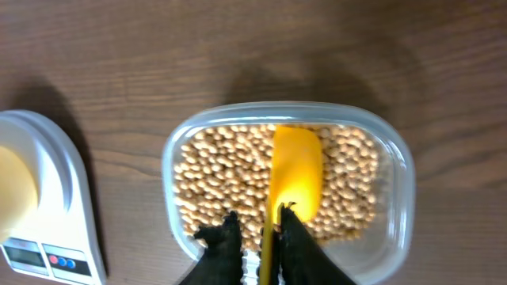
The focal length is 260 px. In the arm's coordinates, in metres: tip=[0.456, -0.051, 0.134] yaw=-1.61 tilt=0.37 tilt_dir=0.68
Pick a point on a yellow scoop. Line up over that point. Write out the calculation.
Yellow scoop: pixel (296, 170)
Where the gripper would land: (279, 181)
Offset right in the image ≈ 0.010 m
Offset up in the image ≈ 0.006 m
Image right, in the arm's axes = (cos(yaw), sin(yaw)) = (cos(-1.61), sin(-1.61)) = (-0.039, -0.999)
Image up, in the arm's axes = (-sin(yaw), cos(yaw)) = (0.999, -0.039)
Move = offset right × image right + offset up × image up = 0.010 × (-0.039, -0.999) + 0.006 × (0.999, -0.039) = (0.006, -0.010) m
Goal = tip + move = (0.456, -0.051) + (0.006, -0.010) = (0.462, -0.061) m
Length of the move = √(0.006² + (-0.010)²) = 0.012 m
Already lined up (within 0.02 m)? 0.012 < 0.02, so yes
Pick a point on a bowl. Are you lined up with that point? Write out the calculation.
Bowl: pixel (370, 256)
Where the gripper would land: (279, 181)
Offset right in the image ≈ 0.059 m
Offset up in the image ≈ -0.052 m
Image right, in the arm's axes = (cos(yaw), sin(yaw)) = (cos(-1.61), sin(-1.61)) = (-0.039, -0.999)
Image up, in the arm's axes = (-sin(yaw), cos(yaw)) = (0.999, -0.039)
Move = offset right × image right + offset up × image up = 0.059 × (-0.039, -0.999) + (-0.052) × (0.999, -0.039) = (-0.054, -0.057) m
Goal = tip + move = (0.456, -0.051) + (-0.054, -0.057) = (0.402, -0.108) m
Length of the move = √((-0.054)² + (-0.057)²) = 0.079 m
Lined up (within 0.02 m)? 0.079 ≥ 0.02, so no
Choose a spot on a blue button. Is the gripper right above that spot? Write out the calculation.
Blue button: pixel (71, 264)
Where the gripper would land: (279, 181)
Offset right in the image ≈ -0.263 m
Offset up in the image ≈ -0.148 m
Image right, in the arm's axes = (cos(yaw), sin(yaw)) = (cos(-1.61), sin(-1.61)) = (-0.039, -0.999)
Image up, in the arm's axes = (-sin(yaw), cos(yaw)) = (0.999, -0.039)
Move = offset right × image right + offset up × image up = -0.263 × (-0.039, -0.999) + (-0.148) × (0.999, -0.039) = (-0.138, 0.269) m
Goal = tip + move = (0.456, -0.051) + (-0.138, 0.269) = (0.318, 0.218) m
Length of the move = √((-0.138)² + 0.269²) = 0.302 m
Lined up (within 0.02 m)? 0.302 ≥ 0.02, so no
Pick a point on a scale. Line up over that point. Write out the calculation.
Scale: pixel (50, 249)
Where the gripper would land: (279, 181)
Offset right in the image ≈ -0.291 m
Offset up in the image ≈ -0.133 m
Image right, in the arm's axes = (cos(yaw), sin(yaw)) = (cos(-1.61), sin(-1.61)) = (-0.039, -0.999)
Image up, in the arm's axes = (-sin(yaw), cos(yaw)) = (0.999, -0.039)
Move = offset right × image right + offset up × image up = -0.291 × (-0.039, -0.999) + (-0.133) × (0.999, -0.039) = (-0.122, 0.296) m
Goal = tip + move = (0.456, -0.051) + (-0.122, 0.296) = (0.334, 0.245) m
Length of the move = √((-0.122)² + 0.296²) = 0.320 m
Already lined up (within 0.02 m)? 0.320 ≥ 0.02, so no
